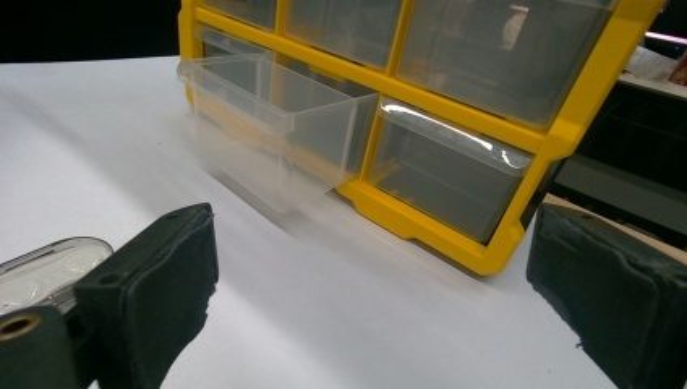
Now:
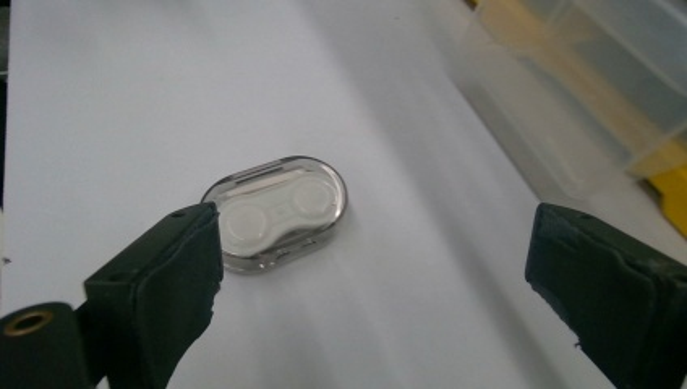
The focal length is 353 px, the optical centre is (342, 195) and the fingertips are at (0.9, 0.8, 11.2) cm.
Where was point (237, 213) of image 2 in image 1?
[9, 287]
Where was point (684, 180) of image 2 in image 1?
[353, 188]
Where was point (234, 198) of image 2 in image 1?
[6, 279]
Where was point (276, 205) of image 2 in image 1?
[48, 274]
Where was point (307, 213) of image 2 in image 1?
[79, 272]
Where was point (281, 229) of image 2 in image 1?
[53, 287]
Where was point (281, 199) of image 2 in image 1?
[53, 269]
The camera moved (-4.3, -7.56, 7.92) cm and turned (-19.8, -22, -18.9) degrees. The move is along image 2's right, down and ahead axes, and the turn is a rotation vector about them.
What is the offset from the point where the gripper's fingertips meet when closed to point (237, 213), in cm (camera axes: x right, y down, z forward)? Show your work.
Same point in image 1: (9, 287)
Lens distortion: small
Corrected for the turn = (9, 287) rotated by (19.8, 22, 18.9) degrees = (209, 87)
Disparity in y = 87 - 213 = -126 px
Pixels from centre = 87 - 195 = -108 px
Depth = (focal length × move down - pixels from centre × move ahead) / disparity = (353 × (-7.56) - (-108) × 7.92) / (-126) = (-2668.68 - (-855.36)) / (-126) = -1813.32 / (-126) = 14.4 cm
Right of the camera = (x - centre x) × depth / focal length = (237 - 342) × 14.4 / 353 = -4.3 cm
Down from the camera = (y - centre y) × depth / focal length = (213 - 195) × 14.4 / 353 = 0.7 cm
From the fingertips = (right, down, depth) - fingertips = (-4.3, 0.7, 14.4) - (0.9, 0.8, 11.2) = (-5.2, -0.1, 3.2) cm
Between the fingers? no
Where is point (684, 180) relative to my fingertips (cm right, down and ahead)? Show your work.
Same point in image 1: (353, 188)
Lens distortion: small
Corrected for the turn = (353, 188) rotated by (19.8, 22, 18.9) degrees = (527, 84)
Disparity in x = 527 - 684 = -157 px
Pixels from centre = 527 - 342 = 185 px
Depth = (focal length × move right - pixels from centre × move ahead) / disparity = (353 × (-4.3) - 185 × 7.92) / (-157) = (-1517.9 - 1465.2) / (-157) = -2983.1 / (-157) = 19.0 cm
Right of the camera ≈ 18.6 cm
Down from the camera ≈ -0.8 cm
From the fingertips = (right, down, depth) - fingertips = (18.6, -0.8, 19.0) - (0.9, 0.8, 11.2) = (17.7, -1.6, 7.8) cm
Between the fingers? no
